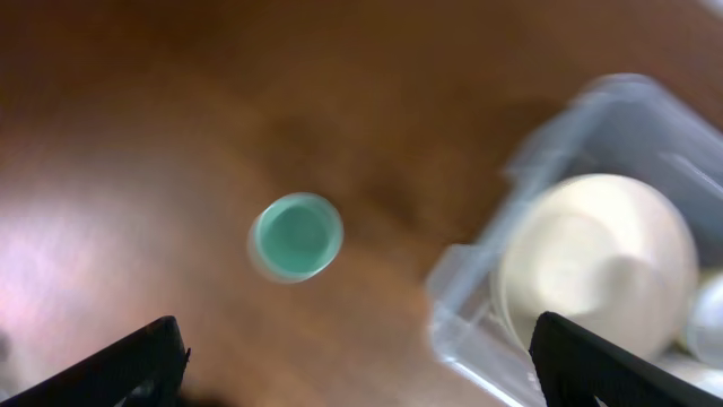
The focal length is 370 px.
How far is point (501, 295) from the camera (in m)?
0.390
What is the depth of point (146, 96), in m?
0.415
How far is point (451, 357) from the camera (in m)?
0.424
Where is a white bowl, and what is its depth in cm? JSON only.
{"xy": [599, 265], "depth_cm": 40.8}
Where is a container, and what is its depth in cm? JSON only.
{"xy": [628, 133], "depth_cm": 34.3}
